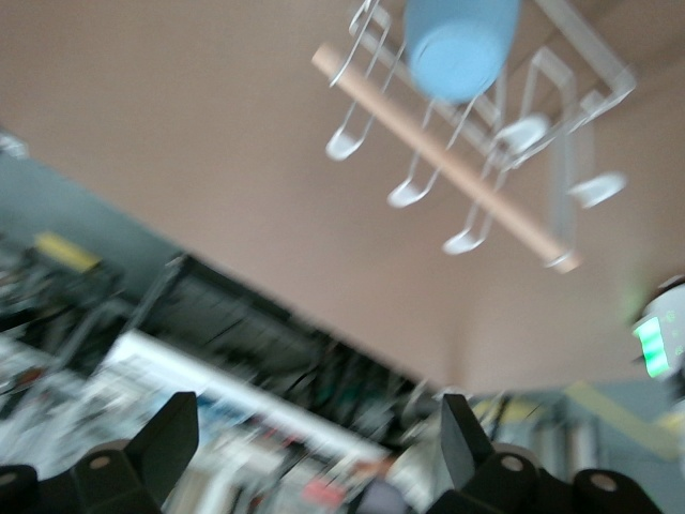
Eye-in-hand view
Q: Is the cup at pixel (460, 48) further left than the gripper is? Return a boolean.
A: False
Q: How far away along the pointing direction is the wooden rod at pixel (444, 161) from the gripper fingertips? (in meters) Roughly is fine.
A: About 0.12 m
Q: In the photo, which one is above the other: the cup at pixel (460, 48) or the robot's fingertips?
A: The cup at pixel (460, 48)
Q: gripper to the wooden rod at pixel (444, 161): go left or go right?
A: Right
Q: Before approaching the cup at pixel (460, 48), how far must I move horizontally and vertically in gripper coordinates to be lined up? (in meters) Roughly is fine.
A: Right: 0.07 m / up: 0.17 m
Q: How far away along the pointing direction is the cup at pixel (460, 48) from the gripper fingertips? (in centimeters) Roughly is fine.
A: About 8 cm
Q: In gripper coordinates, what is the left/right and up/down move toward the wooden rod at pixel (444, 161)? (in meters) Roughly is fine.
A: Right: 0.08 m / up: 0.12 m
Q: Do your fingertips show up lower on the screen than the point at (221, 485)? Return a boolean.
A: False
